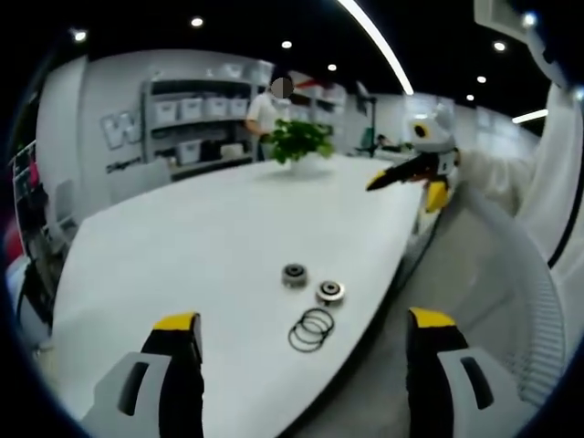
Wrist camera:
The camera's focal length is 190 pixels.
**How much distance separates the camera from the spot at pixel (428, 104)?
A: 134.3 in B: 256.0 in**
A: 134.3 in

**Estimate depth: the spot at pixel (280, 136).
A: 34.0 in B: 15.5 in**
A: 34.0 in

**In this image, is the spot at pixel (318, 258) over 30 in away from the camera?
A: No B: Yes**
A: No

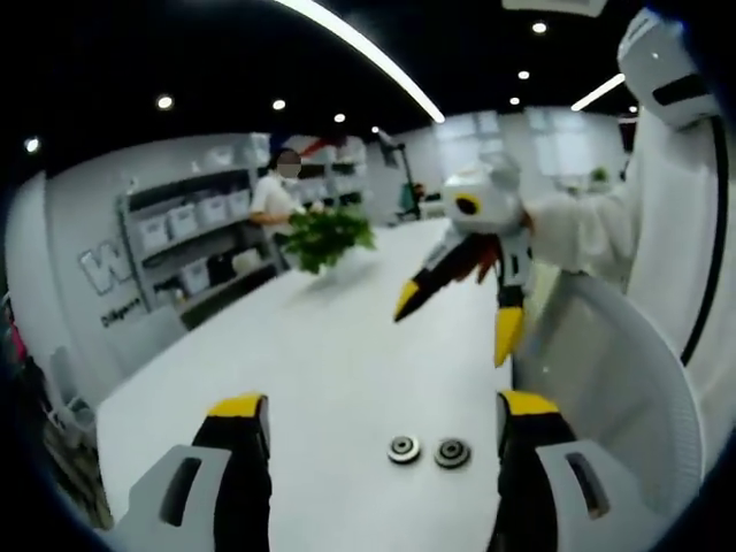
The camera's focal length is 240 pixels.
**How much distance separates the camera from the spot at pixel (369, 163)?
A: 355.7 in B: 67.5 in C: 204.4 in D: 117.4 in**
C: 204.4 in

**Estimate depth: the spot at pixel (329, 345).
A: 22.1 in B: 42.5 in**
A: 22.1 in

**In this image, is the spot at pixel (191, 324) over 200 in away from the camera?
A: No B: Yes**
A: No

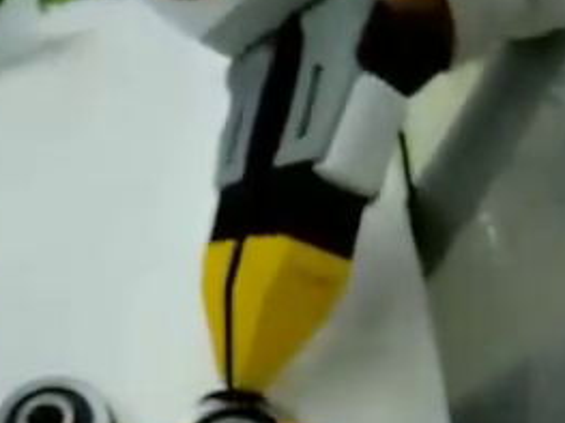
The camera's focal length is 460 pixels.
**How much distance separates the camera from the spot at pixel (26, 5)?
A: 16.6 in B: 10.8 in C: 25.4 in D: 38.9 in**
C: 25.4 in

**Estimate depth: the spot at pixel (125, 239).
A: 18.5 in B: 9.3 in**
B: 9.3 in

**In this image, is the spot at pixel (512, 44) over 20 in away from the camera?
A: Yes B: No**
B: No

